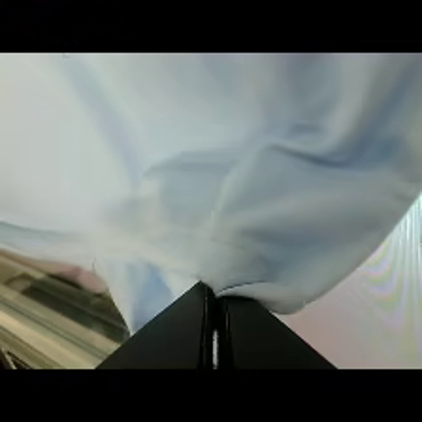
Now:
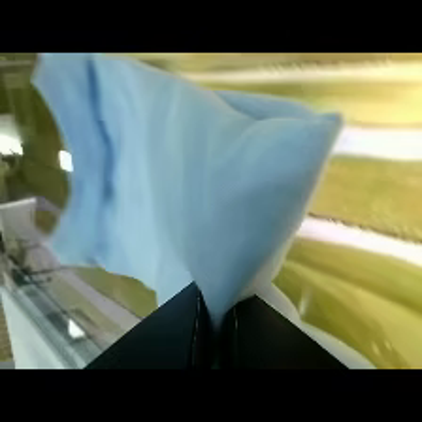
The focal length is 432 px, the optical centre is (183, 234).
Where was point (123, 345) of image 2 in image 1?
on the gripper
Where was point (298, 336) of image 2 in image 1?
on the gripper
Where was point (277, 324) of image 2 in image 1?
on the gripper
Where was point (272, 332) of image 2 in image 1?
on the gripper
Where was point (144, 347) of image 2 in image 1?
on the gripper
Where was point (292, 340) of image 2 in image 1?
on the gripper
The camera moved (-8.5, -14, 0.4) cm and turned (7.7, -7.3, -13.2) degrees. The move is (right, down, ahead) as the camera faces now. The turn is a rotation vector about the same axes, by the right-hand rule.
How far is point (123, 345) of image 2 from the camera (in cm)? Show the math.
Match in image 1: it moves with the camera, so can't triangulate
Depth by eye ≈ 11.5 cm
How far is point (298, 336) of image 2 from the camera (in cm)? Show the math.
Match in image 1: it moves with the camera, so can't triangulate
Depth by eye ≈ 12.2 cm
